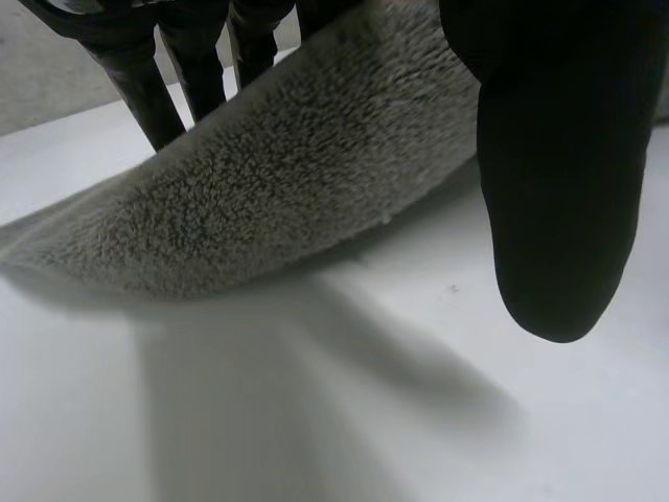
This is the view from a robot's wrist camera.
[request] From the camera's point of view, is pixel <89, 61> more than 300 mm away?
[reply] Yep.
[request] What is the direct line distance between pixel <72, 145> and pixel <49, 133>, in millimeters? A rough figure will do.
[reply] 74 mm.
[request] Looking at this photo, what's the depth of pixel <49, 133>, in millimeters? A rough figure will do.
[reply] 520 mm.
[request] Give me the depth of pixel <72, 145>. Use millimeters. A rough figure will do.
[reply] 480 mm.
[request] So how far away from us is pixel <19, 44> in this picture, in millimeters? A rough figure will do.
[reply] 509 mm.
